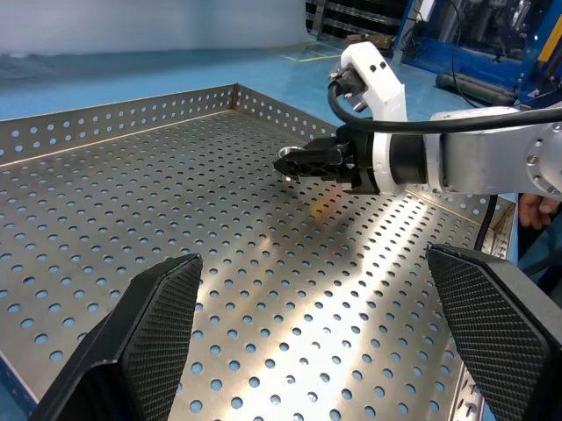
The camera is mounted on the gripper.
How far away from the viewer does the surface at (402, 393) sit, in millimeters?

It's about 202 millimeters away.

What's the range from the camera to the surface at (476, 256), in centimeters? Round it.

It's 9 centimeters away.

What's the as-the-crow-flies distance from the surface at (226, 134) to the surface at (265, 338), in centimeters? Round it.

I get 29 centimeters.

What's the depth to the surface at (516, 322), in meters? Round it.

Maybe 0.07 meters.

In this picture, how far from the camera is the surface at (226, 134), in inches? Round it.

About 17 inches.

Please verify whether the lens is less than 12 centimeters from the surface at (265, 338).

no

